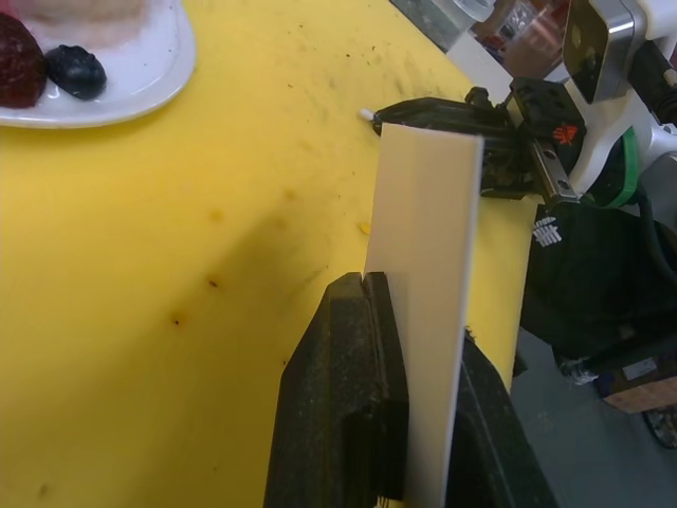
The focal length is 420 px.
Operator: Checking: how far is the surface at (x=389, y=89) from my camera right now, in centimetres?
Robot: In camera coordinates, the surface at (x=389, y=89) has a depth of 26.2 centimetres.
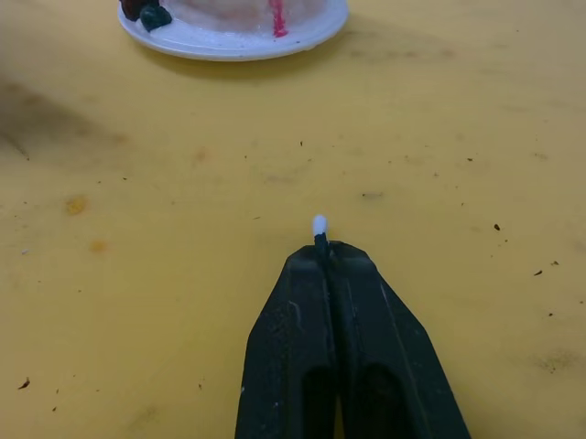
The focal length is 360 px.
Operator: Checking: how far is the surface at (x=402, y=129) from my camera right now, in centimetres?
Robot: In camera coordinates, the surface at (x=402, y=129) has a depth of 14.2 centimetres.
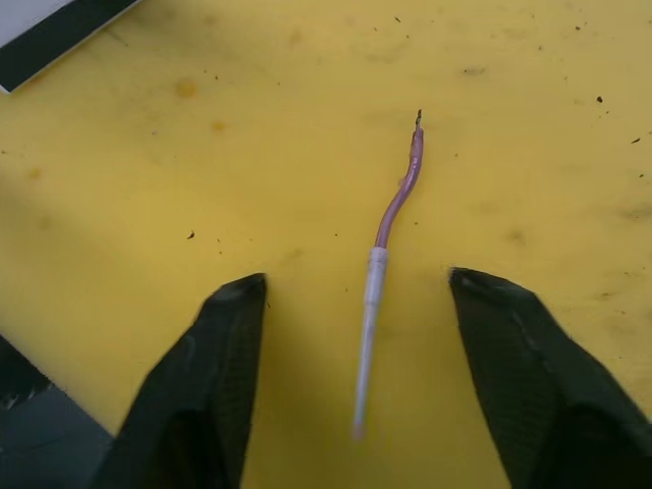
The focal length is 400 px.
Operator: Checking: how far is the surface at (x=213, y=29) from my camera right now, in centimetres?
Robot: In camera coordinates, the surface at (x=213, y=29) has a depth of 14.2 centimetres.
